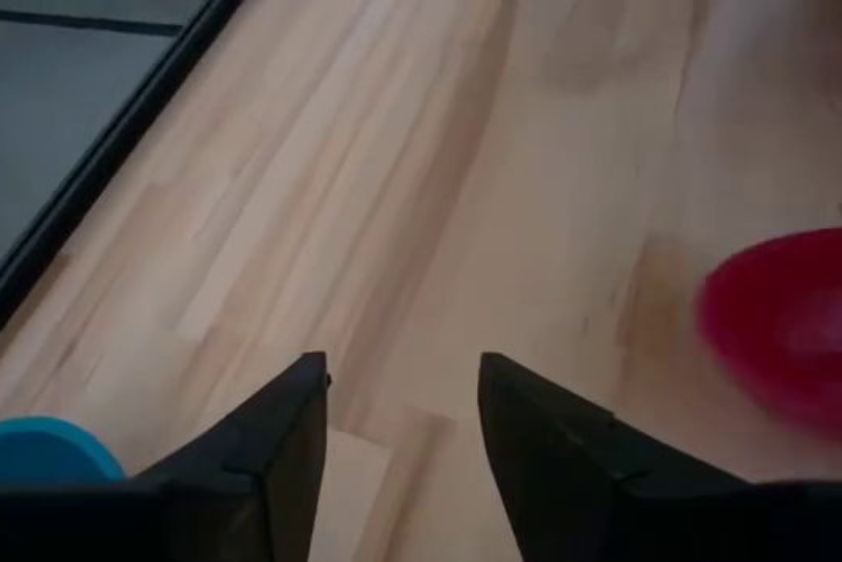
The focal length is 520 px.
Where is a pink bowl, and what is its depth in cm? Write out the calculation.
Position in the image: (792, 323)
Edge pixels: (784, 237), (784, 419)
Size in the image = 419 - 237 = 182 px
Physical size ≈ 8.5 cm
Distance from the camera = focal length · physical size / size in the image = 520 · 8.5 / 182 = 24.3 cm
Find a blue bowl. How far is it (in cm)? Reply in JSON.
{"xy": [15, 451], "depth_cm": 25.2}
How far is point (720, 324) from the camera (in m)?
0.24
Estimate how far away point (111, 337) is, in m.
0.34
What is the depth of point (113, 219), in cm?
39.8
